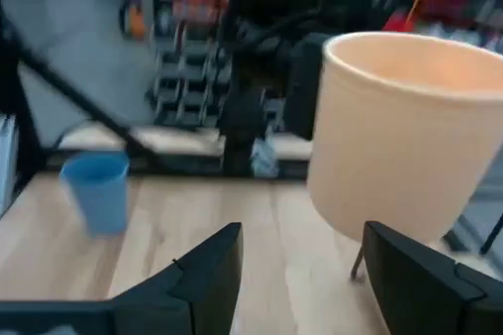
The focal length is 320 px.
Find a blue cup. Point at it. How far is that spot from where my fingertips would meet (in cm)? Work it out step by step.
Where the fingertips would meet: pixel (302, 234), depth ≈ 10.9 cm
Blue cup: pixel (93, 173), depth ≈ 45.5 cm
Ahead = object depth - fingertip depth = 45.5 - 10.9 = 34.6 cm
Right of the fingertips ≈ -26.5 cm
Down from the fingertips ≈ -2.7 cm
Straight-line distance = sqrt(ahead^2 + right^2 + down^2) = sqrt(34.6^2 + (-26.5)^2 + (-2.7)^2) = 43.7 cm
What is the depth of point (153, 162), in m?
0.58
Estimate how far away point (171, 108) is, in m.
2.22
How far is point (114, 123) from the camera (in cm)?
53.0
